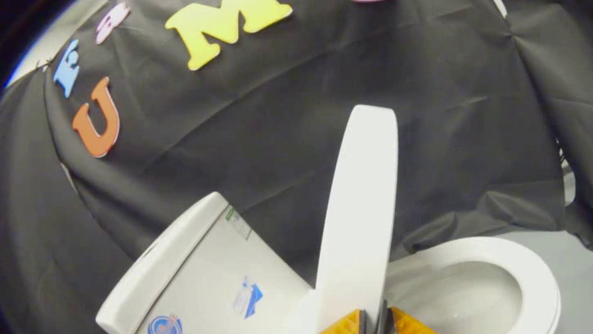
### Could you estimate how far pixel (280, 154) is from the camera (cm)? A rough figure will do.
roughly 96 centimetres

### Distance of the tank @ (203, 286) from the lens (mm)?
roughly 343 millimetres

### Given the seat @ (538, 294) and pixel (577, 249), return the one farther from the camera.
pixel (577, 249)

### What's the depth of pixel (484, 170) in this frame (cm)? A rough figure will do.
roughly 81 centimetres

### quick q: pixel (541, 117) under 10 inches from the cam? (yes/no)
no

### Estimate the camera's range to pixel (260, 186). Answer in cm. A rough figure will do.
roughly 101 centimetres

